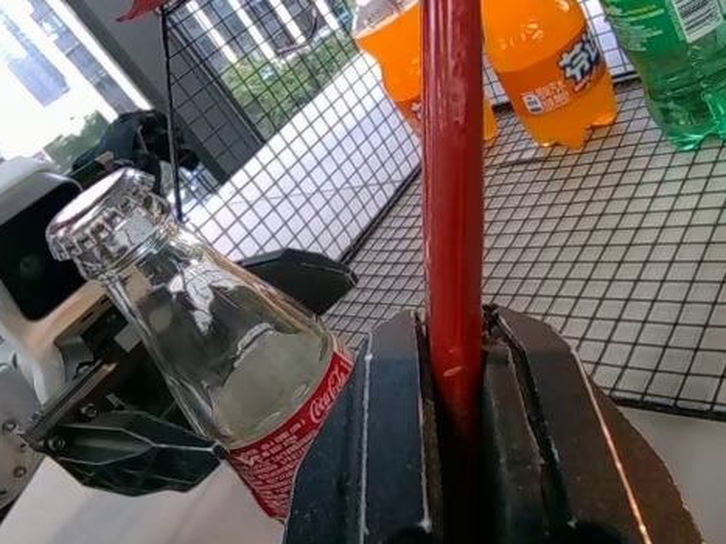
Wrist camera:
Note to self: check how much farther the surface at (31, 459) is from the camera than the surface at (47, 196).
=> roughly 7.1 cm
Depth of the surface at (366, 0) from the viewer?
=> roughly 41.8 cm
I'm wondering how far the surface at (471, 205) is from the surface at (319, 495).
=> roughly 3.6 cm
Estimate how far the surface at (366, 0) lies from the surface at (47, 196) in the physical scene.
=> roughly 28.1 cm
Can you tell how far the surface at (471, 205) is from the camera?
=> roughly 7.1 cm
